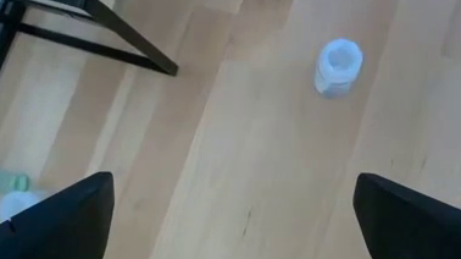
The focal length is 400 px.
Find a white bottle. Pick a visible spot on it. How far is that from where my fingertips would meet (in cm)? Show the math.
Where the fingertips would meet: pixel (234, 197), depth: about 11.0 cm
White bottle: pixel (338, 65), depth: about 31.7 cm
Forward = object depth - fingertip depth = 31.7 - 11.0 = 20.7 cm
Right of the fingertips: about 10.3 cm
Down from the fingertips: about -7.0 cm
Total distance = sqrt(forward^2 + right^2 + down^2) = sqrt(20.7^2 + 10.3^2 + (-7.0)^2) = 24.2 cm
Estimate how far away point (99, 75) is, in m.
0.418
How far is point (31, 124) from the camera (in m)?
0.426
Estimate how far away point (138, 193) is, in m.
0.384
